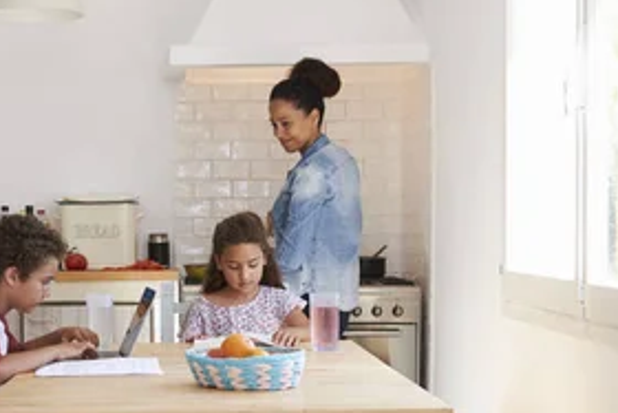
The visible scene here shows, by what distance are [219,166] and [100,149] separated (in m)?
0.54

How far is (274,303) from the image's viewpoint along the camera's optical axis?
3634 millimetres

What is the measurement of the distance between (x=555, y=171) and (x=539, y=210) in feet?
0.54

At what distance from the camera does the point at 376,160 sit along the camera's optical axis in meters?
5.44

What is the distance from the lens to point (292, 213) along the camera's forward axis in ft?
13.9

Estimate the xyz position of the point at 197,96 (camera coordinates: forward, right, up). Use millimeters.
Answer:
(5327, -498, 493)

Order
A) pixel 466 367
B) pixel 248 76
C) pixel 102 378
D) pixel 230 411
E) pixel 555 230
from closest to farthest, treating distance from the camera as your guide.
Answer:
pixel 230 411 < pixel 102 378 < pixel 555 230 < pixel 466 367 < pixel 248 76

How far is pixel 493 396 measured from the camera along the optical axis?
380 centimetres

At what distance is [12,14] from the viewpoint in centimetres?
430

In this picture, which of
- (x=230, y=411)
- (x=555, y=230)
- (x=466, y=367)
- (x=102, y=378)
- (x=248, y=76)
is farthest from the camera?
(x=248, y=76)

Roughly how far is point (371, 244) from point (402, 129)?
1.75ft

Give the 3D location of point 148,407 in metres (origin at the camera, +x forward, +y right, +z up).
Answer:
(2.22, -0.30, -0.38)

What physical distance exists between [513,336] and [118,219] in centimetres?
200

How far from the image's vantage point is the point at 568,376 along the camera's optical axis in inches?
118

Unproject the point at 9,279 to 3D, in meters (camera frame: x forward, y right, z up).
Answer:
(3.18, -0.81, -0.20)

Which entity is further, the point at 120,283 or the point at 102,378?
the point at 120,283

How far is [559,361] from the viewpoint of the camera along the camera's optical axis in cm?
309

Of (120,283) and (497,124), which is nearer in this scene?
(497,124)

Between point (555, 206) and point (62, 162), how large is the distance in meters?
2.65

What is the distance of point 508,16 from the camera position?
11.6 ft

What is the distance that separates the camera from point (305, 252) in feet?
14.1

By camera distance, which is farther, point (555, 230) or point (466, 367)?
point (466, 367)

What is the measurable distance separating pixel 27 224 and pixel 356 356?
963 mm
